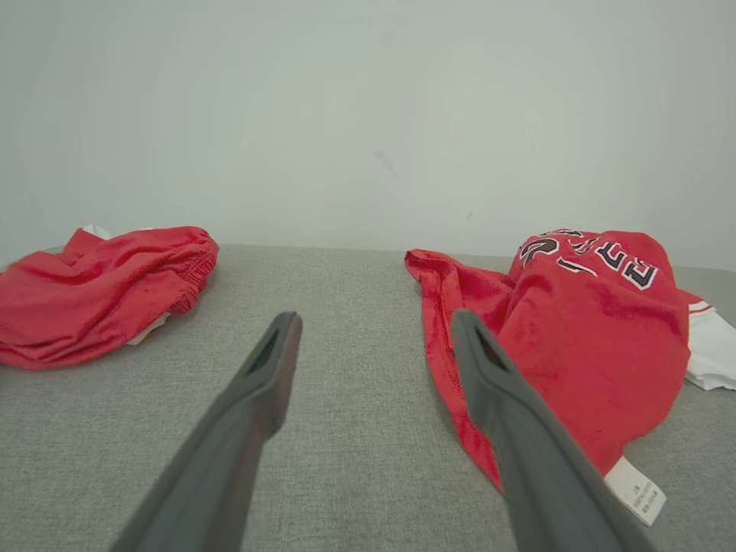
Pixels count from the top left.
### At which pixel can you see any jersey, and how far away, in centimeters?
(589, 337), 26.8 cm

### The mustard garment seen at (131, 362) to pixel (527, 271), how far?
Not in this picture.

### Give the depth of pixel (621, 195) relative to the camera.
67.5 cm.

